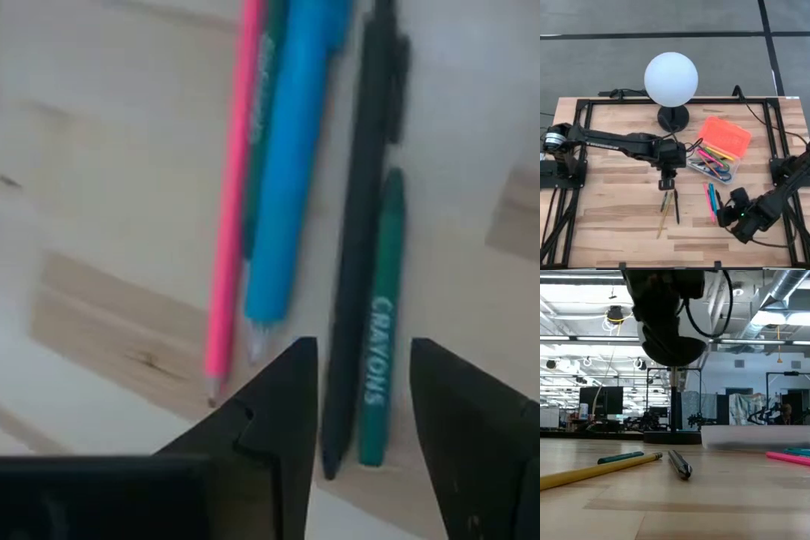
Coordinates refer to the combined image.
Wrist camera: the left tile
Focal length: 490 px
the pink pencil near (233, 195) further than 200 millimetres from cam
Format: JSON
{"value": false}
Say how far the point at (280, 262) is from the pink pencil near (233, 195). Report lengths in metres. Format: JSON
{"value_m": 0.027}
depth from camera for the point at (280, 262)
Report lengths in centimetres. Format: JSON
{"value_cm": 14.7}
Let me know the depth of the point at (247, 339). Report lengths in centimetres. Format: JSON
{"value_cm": 16.2}
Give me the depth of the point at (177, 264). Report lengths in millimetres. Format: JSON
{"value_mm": 172}
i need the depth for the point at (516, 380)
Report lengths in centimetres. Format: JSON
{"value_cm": 12.9}
